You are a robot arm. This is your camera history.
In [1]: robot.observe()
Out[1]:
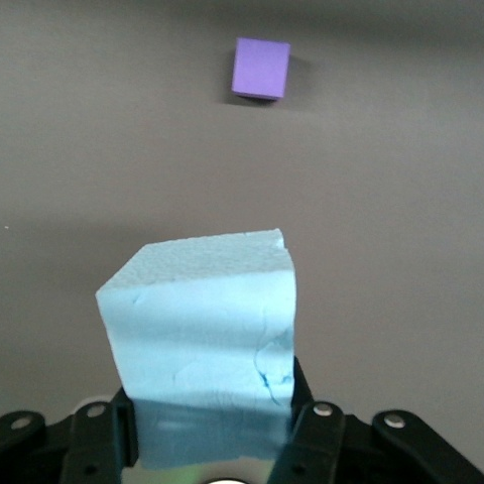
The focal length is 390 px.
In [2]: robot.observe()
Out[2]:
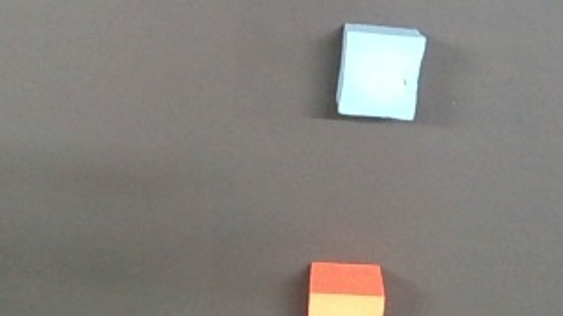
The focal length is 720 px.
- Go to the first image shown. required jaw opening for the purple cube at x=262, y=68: 6.5cm
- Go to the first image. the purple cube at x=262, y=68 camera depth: 46.1cm
